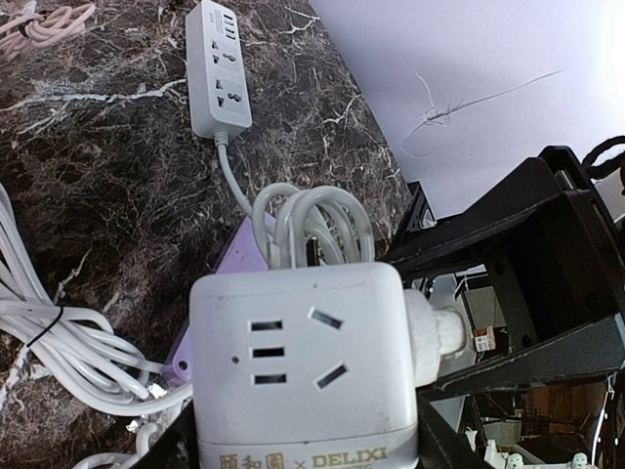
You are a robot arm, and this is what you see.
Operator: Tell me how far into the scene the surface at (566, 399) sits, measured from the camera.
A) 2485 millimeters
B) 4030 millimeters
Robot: A
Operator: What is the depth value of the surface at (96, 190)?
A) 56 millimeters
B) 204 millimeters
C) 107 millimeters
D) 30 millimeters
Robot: B
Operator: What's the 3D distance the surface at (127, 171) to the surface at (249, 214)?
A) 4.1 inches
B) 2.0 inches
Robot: A
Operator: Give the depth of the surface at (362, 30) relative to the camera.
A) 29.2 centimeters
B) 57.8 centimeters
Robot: B
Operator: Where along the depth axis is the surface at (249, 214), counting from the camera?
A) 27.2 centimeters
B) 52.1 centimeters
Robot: A
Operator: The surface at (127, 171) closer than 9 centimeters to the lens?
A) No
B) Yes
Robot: A
